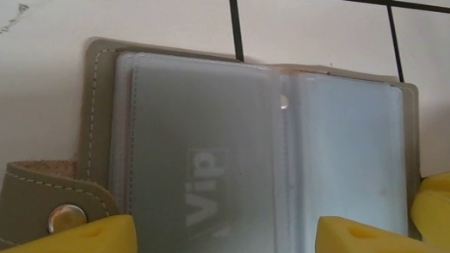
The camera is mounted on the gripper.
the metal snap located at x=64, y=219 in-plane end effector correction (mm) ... 43 left and 5 up
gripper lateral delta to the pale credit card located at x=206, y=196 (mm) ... 6 left
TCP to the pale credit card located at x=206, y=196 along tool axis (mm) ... 22
